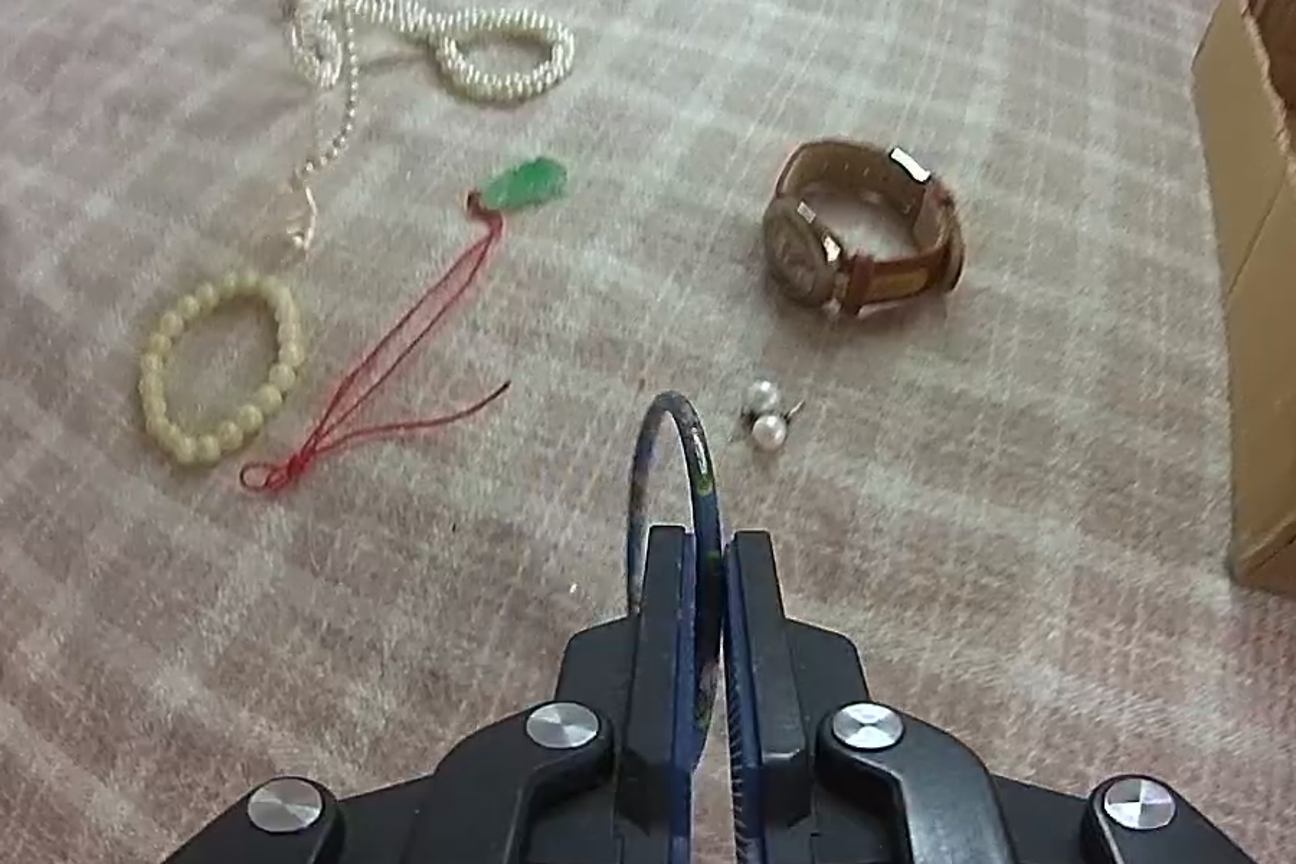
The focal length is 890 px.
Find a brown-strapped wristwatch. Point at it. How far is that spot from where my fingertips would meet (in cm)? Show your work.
Where the fingertips would meet: at (697, 563), depth ≈ 12.9 cm
Brown-strapped wristwatch: at (815, 270), depth ≈ 24.6 cm
Forward = object depth - fingertip depth = 24.6 - 12.9 = 11.7 cm
Right of the fingertips ≈ 3.4 cm
Down from the fingertips ≈ -5.0 cm
Total distance = √(forward² + right² + down²) = √(11.7² + 3.4² + (-5.0)²) = 13.2 cm
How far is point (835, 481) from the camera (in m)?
0.219
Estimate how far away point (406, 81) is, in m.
0.316
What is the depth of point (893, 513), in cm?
21.4
